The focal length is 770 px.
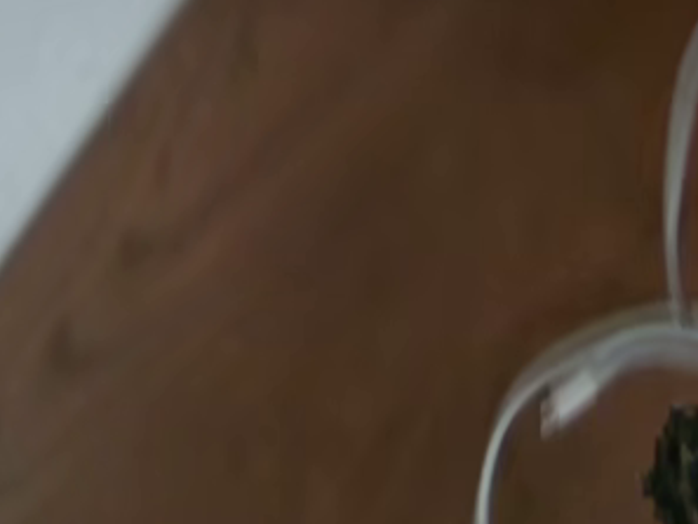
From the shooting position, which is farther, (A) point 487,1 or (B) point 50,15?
(B) point 50,15

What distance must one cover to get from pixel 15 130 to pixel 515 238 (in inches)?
10.09

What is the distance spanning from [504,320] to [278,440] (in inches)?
4.52

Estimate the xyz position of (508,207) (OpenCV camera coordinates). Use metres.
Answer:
(0.061, -0.021, 0.306)

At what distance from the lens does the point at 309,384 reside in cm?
33.9

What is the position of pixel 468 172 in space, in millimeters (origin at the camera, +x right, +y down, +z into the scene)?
(47, -36, 315)

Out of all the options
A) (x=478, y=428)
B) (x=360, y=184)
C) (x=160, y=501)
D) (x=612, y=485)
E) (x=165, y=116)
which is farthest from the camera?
(x=165, y=116)

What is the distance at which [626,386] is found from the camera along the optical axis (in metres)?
0.281

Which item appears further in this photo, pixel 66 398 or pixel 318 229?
pixel 66 398

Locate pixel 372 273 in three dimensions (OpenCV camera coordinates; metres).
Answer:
(0.009, 0.005, 0.330)

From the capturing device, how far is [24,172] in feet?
1.316

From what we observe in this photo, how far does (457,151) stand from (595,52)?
0.207 ft

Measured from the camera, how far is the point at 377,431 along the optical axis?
1.057 ft

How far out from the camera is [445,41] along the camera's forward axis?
1.067 feet

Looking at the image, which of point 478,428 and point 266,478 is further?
point 266,478

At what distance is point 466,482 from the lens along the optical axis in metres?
0.303

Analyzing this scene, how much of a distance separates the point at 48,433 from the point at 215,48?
9.11 inches

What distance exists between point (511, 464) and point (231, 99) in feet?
0.695

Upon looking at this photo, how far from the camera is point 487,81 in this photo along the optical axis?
315 millimetres

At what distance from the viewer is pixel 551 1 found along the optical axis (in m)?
0.306

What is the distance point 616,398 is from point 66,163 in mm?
305

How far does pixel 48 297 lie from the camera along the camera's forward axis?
0.426 meters

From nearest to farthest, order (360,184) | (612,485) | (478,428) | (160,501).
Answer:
1. (612,485)
2. (478,428)
3. (360,184)
4. (160,501)
